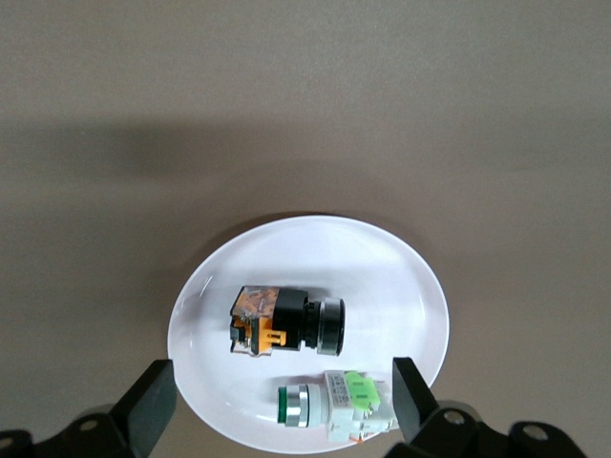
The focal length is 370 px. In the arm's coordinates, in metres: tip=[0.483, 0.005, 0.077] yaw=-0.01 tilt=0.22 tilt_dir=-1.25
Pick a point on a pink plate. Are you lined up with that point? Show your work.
Pink plate: at (382, 285)
Going straight down, the gripper lands at: (280, 303)
Gap right in the picture: about 0.068 m
Gap up in the picture: about -0.006 m, after correcting for the viewing angle (in raw pixels, the point is above the landing spot)
Picture right, in the arm's axes = (cos(yaw), sin(yaw)) = (cos(-0.01), sin(-0.01)) = (1.000, -0.010)
Picture up, in the arm's axes = (-sin(yaw), cos(yaw)) = (0.010, 1.000)
Move = gap right * picture right + gap up * picture up = 0.068 * (1.000, -0.010) + (-0.006) * (0.010, 1.000) = (0.068, -0.007) m
Target = tip + move = (0.483, 0.005) + (0.068, -0.007) = (0.551, -0.002) m
Length of the move = sqrt(0.068^2 + (-0.007)^2) = 0.068 m
Lined up (within 0.02 m)? 0.068 >= 0.02, so no
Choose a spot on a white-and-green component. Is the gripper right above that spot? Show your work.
White-and-green component: at (339, 405)
Going straight down, the gripper lands at: (280, 303)
Gap right in the picture: about 0.036 m
Gap up in the picture: about -0.080 m
Picture right, in the arm's axes = (cos(yaw), sin(yaw)) = (cos(-0.01), sin(-0.01)) = (1.000, -0.010)
Picture up, in the arm's axes = (-sin(yaw), cos(yaw)) = (0.010, 1.000)
Move = gap right * picture right + gap up * picture up = 0.036 * (1.000, -0.010) + (-0.080) * (0.010, 1.000) = (0.035, -0.080) m
Target = tip + move = (0.483, 0.005) + (0.035, -0.080) = (0.518, -0.075) m
Length of the move = sqrt(0.035^2 + (-0.080)^2) = 0.087 m
Lined up (within 0.02 m)? 0.087 >= 0.02, so no
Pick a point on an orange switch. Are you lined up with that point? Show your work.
Orange switch: at (286, 322)
Going straight down, the gripper lands at: (280, 303)
Gap right in the picture: about 0.003 m
Gap up in the picture: about -0.008 m
Picture right, in the arm's axes = (cos(yaw), sin(yaw)) = (cos(-0.01), sin(-0.01)) = (1.000, -0.010)
Picture up, in the arm's axes = (-sin(yaw), cos(yaw)) = (0.010, 1.000)
Move = gap right * picture right + gap up * picture up = 0.003 * (1.000, -0.010) + (-0.008) * (0.010, 1.000) = (0.003, -0.008) m
Target = tip + move = (0.483, 0.005) + (0.003, -0.008) = (0.486, -0.003) m
Length of the move = sqrt(0.003^2 + (-0.008)^2) = 0.009 m
Lined up (within 0.02 m)? 0.009 < 0.02, so yes
